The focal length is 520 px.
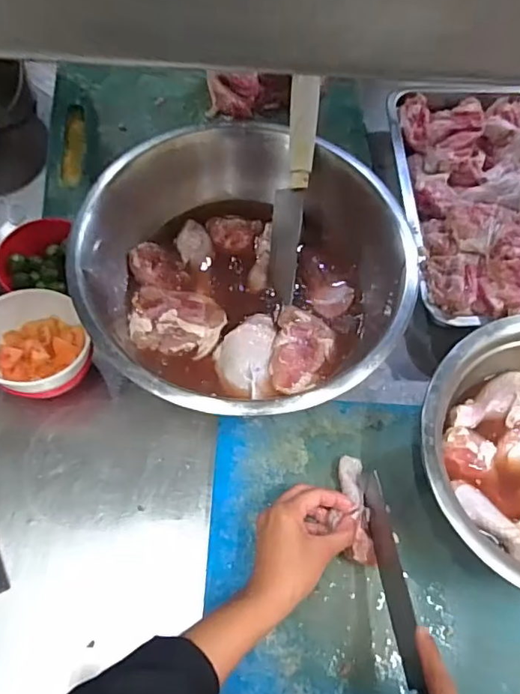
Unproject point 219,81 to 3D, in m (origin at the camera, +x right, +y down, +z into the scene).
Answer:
(-0.047, -0.328, 0.724)

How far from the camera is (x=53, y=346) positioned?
538 millimetres

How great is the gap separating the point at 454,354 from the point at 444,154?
1.066 ft

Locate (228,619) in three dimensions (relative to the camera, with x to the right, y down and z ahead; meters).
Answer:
(-0.024, 0.211, 0.377)

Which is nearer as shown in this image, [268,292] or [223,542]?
[223,542]

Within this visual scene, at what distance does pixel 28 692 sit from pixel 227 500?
238mm

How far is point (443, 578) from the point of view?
46.0 cm

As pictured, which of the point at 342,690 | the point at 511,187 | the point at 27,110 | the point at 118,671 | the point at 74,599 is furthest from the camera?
the point at 27,110

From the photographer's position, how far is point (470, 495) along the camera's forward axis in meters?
0.453

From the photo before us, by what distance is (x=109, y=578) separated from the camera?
1.544 feet

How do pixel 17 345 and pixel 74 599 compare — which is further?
pixel 17 345

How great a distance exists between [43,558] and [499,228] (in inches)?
22.85

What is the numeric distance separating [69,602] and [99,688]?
145mm

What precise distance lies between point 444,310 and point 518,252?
10.0cm

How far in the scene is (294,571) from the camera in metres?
0.397

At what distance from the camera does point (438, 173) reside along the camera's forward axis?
68.7 centimetres

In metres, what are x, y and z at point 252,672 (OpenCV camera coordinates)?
(-0.005, 0.282, 0.415)

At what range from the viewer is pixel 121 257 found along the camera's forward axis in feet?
1.849

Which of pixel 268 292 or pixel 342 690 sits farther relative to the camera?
pixel 268 292

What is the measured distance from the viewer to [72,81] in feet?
2.370

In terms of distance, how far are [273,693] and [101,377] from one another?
1.175ft

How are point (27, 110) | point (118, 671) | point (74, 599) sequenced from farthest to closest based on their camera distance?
point (27, 110), point (74, 599), point (118, 671)

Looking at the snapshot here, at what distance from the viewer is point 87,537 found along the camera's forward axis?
0.487m
